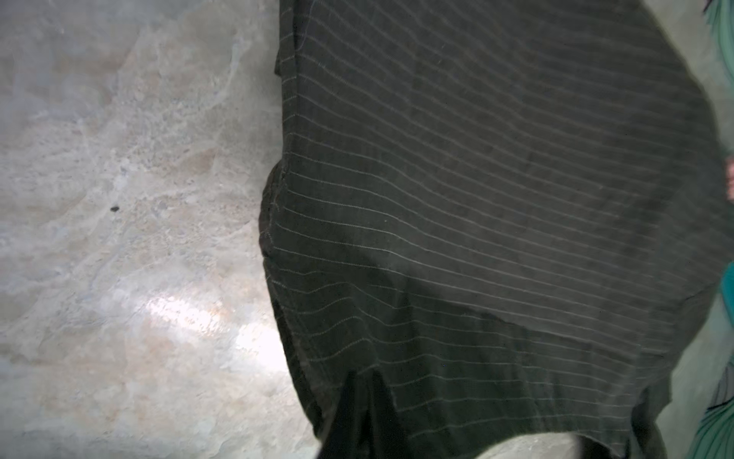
- sensor-to-spot at column 133, row 281 distance (centimetres): 16.7
- sensor-to-striped cloth at column 476, row 199 distance (centimetres): 23.6
- sensor-to-spot at column 372, row 249 distance (centimetres): 20.2
- sensor-to-spot at column 481, row 257 distance (centimetres): 24.0
